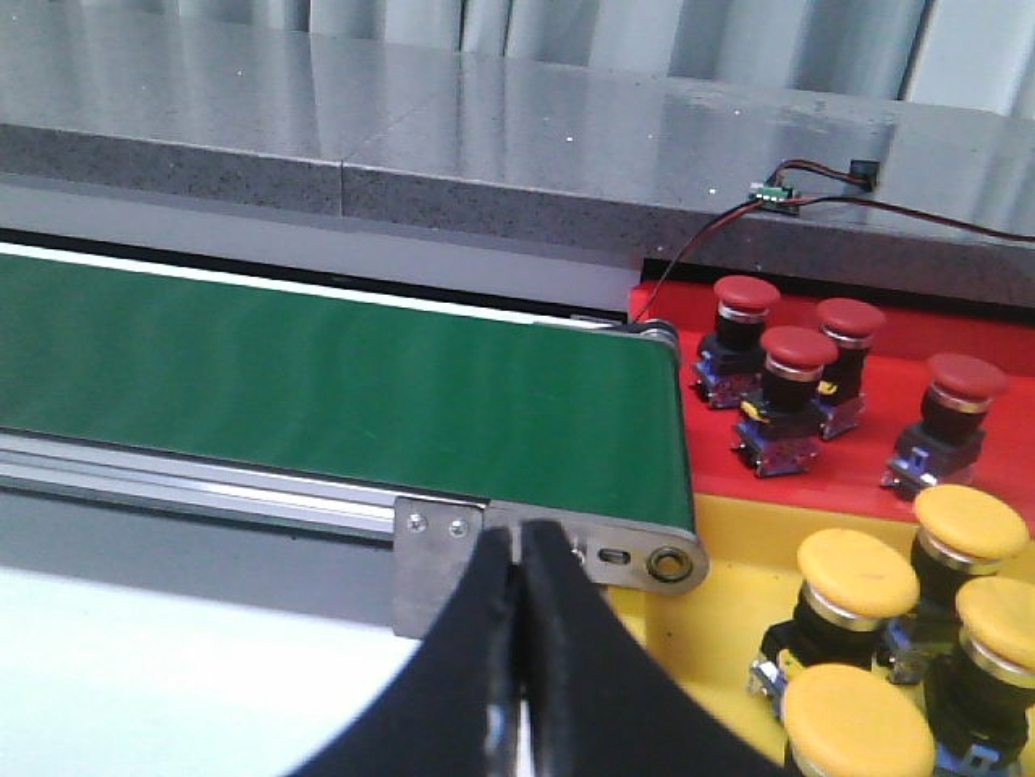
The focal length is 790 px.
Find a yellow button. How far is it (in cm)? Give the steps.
Pixel: (849, 721)
Opposite edges: (783, 720), (924, 720)
Size in the image = 924 - 783 = 141 px
Actual size ≈ 3.7 cm
Distance from the camera = focal length · actual size / size in the image = 790 · 3.7 / 141 = 20.7 cm
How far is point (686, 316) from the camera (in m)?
0.581
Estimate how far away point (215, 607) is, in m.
0.326
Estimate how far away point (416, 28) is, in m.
1.102
